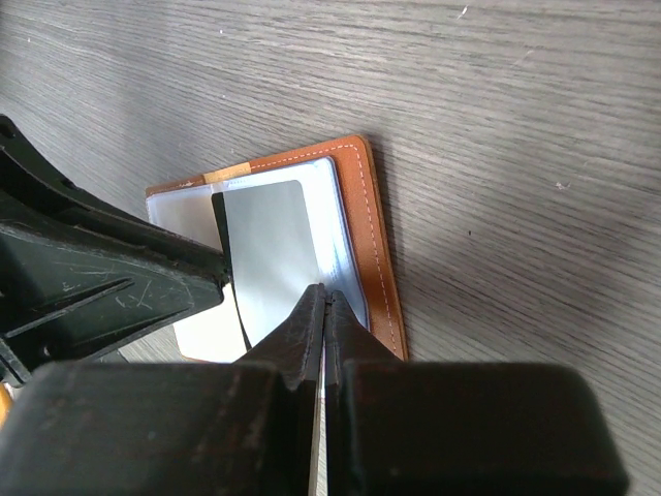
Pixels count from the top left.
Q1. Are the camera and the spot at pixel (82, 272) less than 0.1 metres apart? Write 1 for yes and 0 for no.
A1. 0

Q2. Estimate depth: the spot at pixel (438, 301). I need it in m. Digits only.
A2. 0.132

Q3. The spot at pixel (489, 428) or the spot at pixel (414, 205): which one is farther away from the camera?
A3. spot at pixel (414, 205)

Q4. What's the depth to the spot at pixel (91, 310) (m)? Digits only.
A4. 0.161

